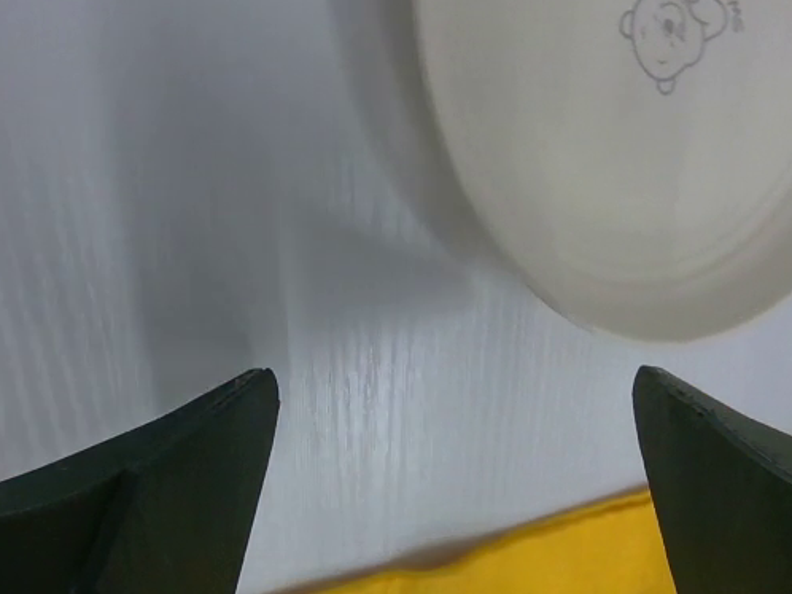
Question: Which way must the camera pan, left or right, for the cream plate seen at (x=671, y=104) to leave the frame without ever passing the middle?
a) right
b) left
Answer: b

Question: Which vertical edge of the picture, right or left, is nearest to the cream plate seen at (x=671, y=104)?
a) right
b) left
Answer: a

